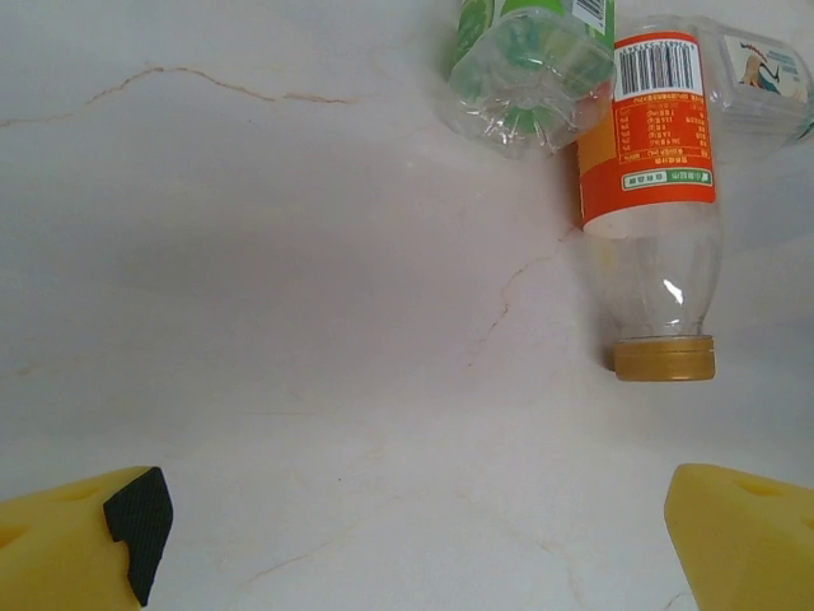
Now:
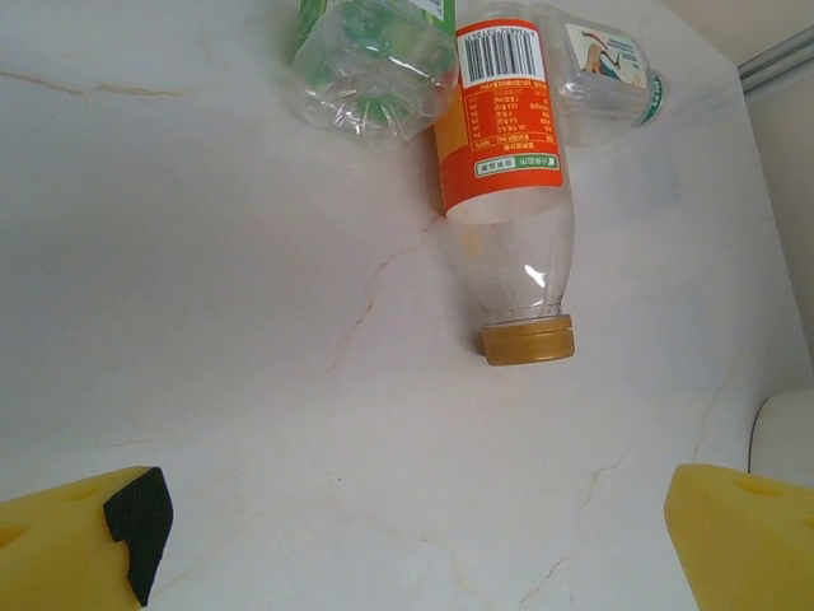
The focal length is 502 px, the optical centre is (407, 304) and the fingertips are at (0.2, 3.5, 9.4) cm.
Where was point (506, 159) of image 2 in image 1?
[657, 173]
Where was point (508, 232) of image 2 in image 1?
[650, 247]
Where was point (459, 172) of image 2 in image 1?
[603, 184]
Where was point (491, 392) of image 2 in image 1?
[620, 408]
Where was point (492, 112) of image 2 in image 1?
[645, 126]
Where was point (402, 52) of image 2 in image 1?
[563, 65]
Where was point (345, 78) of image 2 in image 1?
[503, 89]
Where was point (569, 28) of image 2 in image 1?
[727, 40]
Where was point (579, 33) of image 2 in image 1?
[737, 45]
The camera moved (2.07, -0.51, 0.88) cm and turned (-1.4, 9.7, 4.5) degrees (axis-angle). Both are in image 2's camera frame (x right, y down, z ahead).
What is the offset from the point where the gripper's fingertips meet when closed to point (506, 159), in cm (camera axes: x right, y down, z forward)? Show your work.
Same point in image 1: (657, 173)
Lens distortion: small
Without the rotation = (657, 173) rotated by (1.4, -9.7, -4.5) degrees = (549, 154)
Shift in x = 549 - 506 = 43 px
Pixels from centre = 549 - 407 = 142 px
Depth = (focal length * move right - pixels from centre * move ahead) / shift = (502 * 2.07 - 142 * 0.88) / 43 = (1039.14 - 124.96) / 43 = 914.18 / 43 = 21.3 cm
Right of the camera = (x - centre x) * depth / focal length = (506 - 407) * 21.3 / 502 = 4.2 cm
Down from the camera = (y - centre y) * depth / focal length = (159 - 304) * 21.3 / 502 = -6.2 cm
Offset = (right, down, depth) - fingertips = (4.2, -6.2, 21.3) - (0.2, 3.5, 9.4) = (4.0, -9.7, 11.9) cm
Between the fingers? no
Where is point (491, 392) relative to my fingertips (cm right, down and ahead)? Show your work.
Same point in image 1: (620, 408)
Lens distortion: small
Without the rotation = (620, 408) rotated by (1.4, -9.7, -4.5) degrees = (531, 377)
Shift in x = 531 - 491 = 40 px
Pixels from centre = 531 - 407 = 124 px
Depth = (focal length * move right - pixels from centre * move ahead) / shift = (502 * 2.07 - 124 * 0.88) / 40 = (1039.14 - 109.12) / 40 = 930.02 / 40 = 23.3 cm
Right of the camera = (x - centre x) * depth / focal length = (491 - 407) * 23.3 / 502 = 3.9 cm
Down from the camera = (y - centre y) * depth / focal length = (392 - 304) * 23.3 / 502 = 4.1 cm
Offset = (right, down, depth) - fingertips = (3.9, 4.1, 23.3) - (0.2, 3.5, 9.4) = (3.7, 0.6, 13.9) cm
Between the fingers? no
